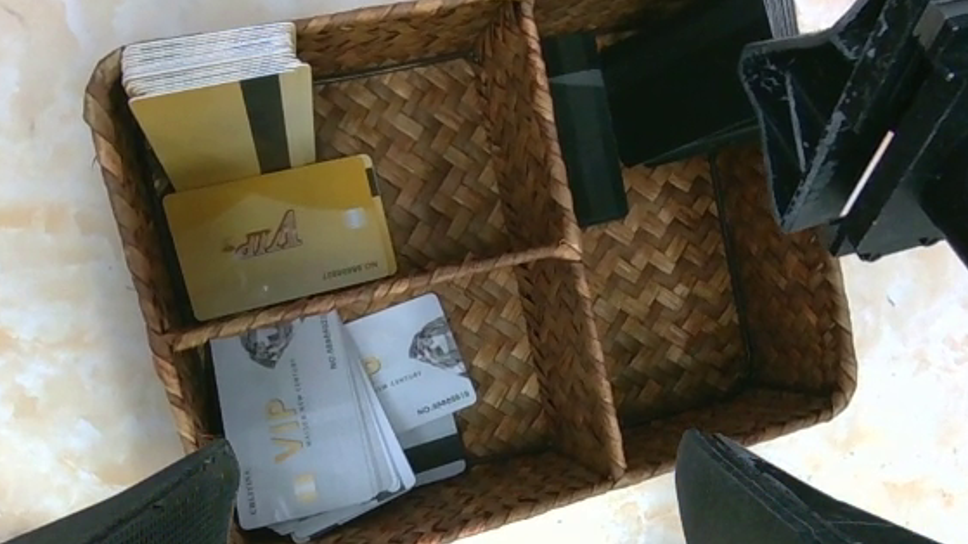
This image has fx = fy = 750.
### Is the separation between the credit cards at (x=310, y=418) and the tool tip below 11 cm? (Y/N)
N.

